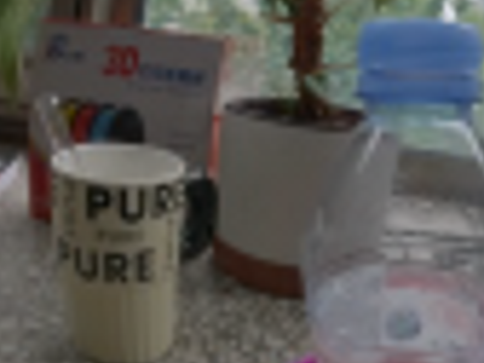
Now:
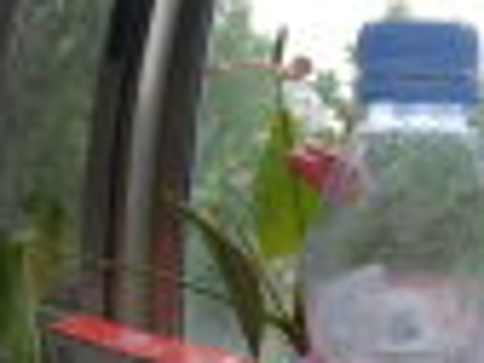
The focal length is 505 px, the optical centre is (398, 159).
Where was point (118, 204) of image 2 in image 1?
out of view
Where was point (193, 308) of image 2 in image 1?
hidden
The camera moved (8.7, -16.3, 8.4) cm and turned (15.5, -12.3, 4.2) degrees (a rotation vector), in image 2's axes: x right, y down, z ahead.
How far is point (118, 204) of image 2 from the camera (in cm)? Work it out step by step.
Match in image 1: out of view, so can't triangulate
Estimated depth ≈ 64.3 cm
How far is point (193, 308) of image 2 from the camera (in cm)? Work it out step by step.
Match in image 1: hidden, so can't triangulate
Estimated depth ≈ 72.3 cm
